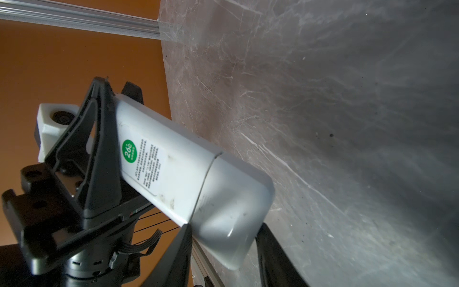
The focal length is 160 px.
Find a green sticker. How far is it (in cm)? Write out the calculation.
Pixel: (129, 151)
Edges: (129, 140), (129, 162)
Span in pixels = 162 − 140 = 22 px
Actual span ≈ 1.5 cm
Distance from the camera = focal length × actual span ÷ span in pixels = 160 × 1.5 ÷ 22 = 10.9 cm
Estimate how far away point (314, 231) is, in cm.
12.6
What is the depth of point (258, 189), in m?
0.078
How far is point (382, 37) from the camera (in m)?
0.080
